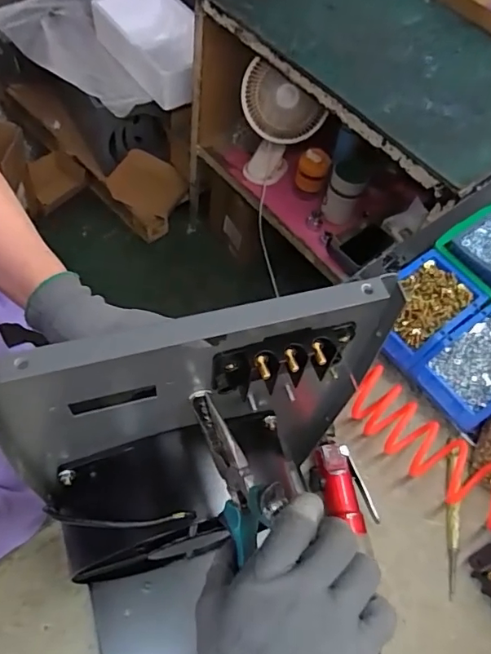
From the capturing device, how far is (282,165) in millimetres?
1380

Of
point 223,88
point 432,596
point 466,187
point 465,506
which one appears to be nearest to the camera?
point 432,596

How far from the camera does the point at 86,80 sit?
1.45 m

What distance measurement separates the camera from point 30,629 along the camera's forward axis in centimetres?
48.3

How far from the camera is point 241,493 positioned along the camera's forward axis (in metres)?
0.31

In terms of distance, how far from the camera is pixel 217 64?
47.87 inches

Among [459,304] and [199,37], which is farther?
[199,37]

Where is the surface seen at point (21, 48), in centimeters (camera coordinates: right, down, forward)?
(-69.7, -86.3, 154.8)

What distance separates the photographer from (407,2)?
117.2 cm

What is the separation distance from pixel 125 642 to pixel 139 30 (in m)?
1.72

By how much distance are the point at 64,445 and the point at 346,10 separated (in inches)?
46.91

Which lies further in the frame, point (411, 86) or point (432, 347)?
point (411, 86)

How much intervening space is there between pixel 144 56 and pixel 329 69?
637 mm

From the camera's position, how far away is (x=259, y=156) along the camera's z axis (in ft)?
4.43

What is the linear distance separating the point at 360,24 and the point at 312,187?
37.4cm

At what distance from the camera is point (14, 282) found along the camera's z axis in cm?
35.0

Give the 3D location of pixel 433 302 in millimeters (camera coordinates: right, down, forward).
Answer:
(255, -32, 669)

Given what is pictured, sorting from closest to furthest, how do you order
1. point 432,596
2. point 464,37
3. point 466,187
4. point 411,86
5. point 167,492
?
1. point 167,492
2. point 432,596
3. point 466,187
4. point 411,86
5. point 464,37

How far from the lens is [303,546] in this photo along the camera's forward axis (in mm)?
262

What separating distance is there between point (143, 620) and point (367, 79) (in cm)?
99.3

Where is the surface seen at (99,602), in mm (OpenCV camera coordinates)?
(-153, 287, 501)

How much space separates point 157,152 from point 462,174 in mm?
1067

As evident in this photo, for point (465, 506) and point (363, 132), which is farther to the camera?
point (363, 132)
